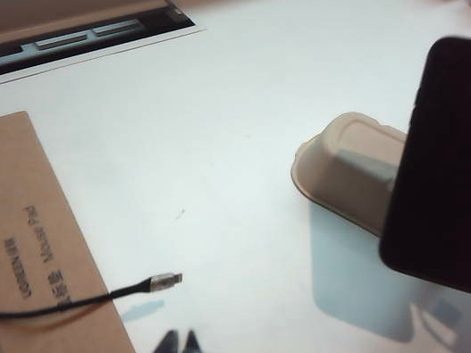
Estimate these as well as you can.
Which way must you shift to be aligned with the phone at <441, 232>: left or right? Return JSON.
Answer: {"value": "right"}
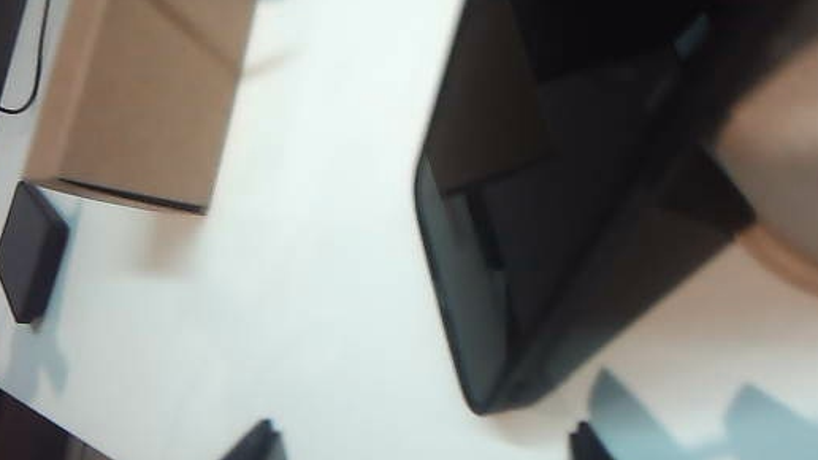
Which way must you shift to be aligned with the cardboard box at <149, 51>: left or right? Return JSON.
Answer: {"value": "left"}
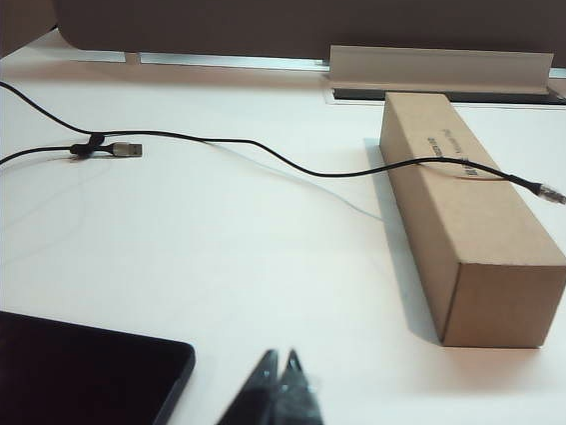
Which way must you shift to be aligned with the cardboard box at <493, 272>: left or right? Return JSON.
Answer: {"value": "right"}
